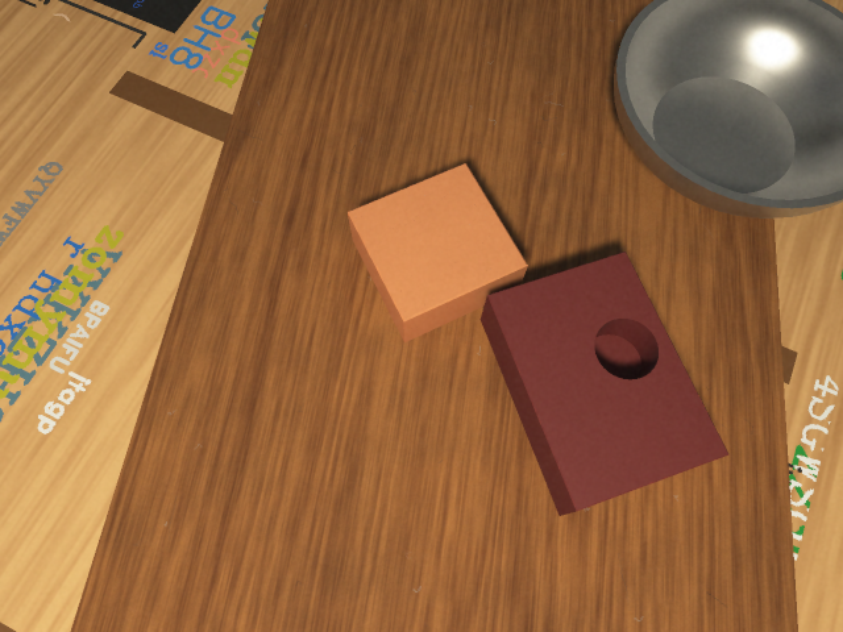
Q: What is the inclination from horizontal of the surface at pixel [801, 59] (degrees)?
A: 49
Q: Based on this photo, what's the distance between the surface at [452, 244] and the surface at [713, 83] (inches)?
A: 7.4
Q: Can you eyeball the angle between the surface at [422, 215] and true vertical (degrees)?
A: 90
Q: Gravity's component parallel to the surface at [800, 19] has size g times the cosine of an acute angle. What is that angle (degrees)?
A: 17
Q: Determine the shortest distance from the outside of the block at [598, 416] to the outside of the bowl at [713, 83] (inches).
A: 1.7
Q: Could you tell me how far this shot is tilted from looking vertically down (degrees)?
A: 21
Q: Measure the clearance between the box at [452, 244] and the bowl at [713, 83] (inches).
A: 3.0
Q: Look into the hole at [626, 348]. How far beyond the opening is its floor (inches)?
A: 0.8
